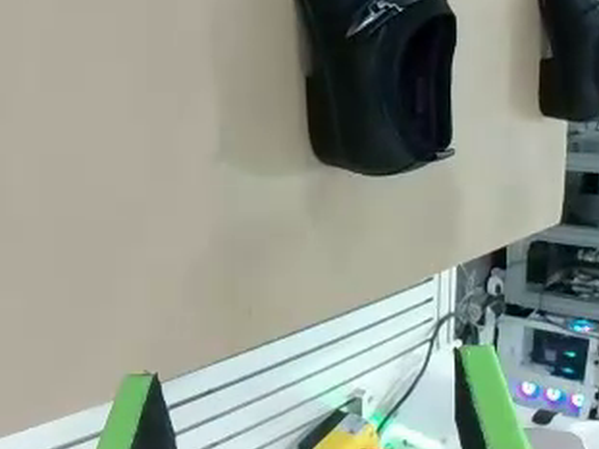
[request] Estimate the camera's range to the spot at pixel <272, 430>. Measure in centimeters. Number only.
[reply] 75.4
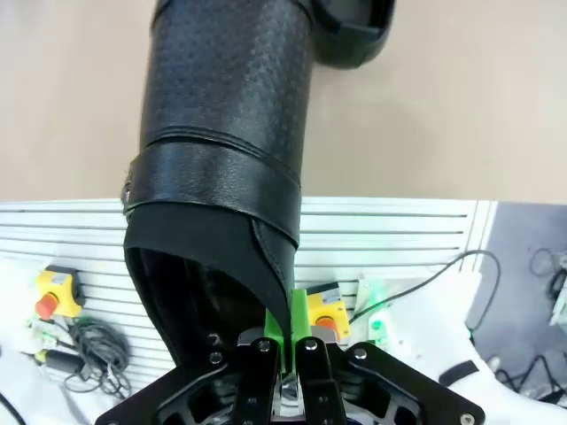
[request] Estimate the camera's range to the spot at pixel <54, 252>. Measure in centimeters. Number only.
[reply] 49.6
